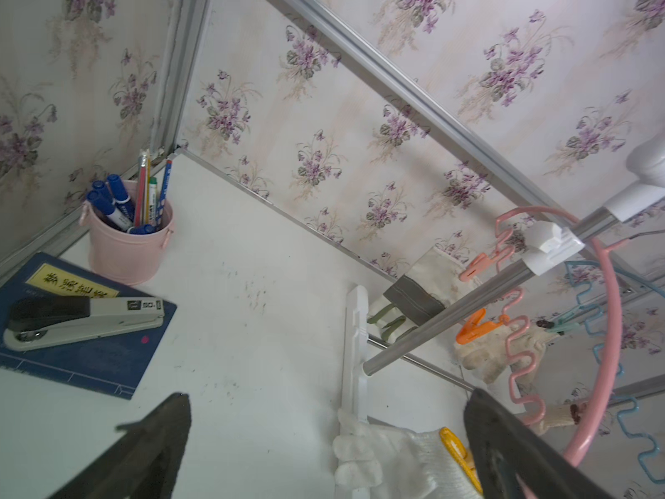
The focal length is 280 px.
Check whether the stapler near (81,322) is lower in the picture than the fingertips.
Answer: No
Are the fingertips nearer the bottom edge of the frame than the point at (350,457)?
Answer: No
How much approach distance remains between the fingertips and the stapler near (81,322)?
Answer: Approximately 0.191m
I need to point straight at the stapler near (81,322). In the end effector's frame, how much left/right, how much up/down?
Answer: Left 0.287m, down 0.132m
